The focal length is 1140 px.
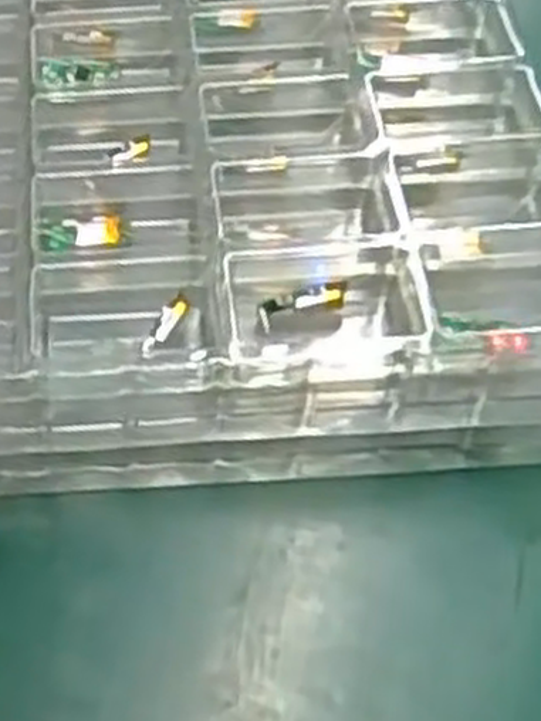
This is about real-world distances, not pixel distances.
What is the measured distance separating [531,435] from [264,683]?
4.14 inches

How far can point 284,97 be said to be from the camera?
1.304 feet

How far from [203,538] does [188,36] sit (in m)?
0.180

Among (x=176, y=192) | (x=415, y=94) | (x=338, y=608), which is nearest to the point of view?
(x=338, y=608)

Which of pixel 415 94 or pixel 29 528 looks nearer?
pixel 29 528

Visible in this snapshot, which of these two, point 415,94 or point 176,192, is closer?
point 176,192

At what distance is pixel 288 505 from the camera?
35.0 cm

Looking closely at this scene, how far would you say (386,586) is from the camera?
0.337 m

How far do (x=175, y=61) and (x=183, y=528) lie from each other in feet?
0.562

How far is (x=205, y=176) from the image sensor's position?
0.361m

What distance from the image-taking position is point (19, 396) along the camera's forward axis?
1.038ft

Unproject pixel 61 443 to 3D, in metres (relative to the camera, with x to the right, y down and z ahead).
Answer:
(-0.061, 0.024, 0.331)

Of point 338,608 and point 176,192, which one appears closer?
point 338,608

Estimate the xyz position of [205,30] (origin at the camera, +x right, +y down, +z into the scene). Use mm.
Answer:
(-24, -125, 420)

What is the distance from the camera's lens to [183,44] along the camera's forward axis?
0.405 m

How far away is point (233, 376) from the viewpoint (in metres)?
0.324

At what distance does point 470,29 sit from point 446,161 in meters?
0.079

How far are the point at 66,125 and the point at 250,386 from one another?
0.413 feet

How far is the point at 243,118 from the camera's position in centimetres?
39.6

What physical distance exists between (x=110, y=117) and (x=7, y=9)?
0.070m

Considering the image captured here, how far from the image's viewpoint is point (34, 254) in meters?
0.337

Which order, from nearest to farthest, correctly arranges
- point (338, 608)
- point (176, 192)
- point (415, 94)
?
point (338, 608), point (176, 192), point (415, 94)

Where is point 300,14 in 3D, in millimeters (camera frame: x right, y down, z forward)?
(11, -129, 417)
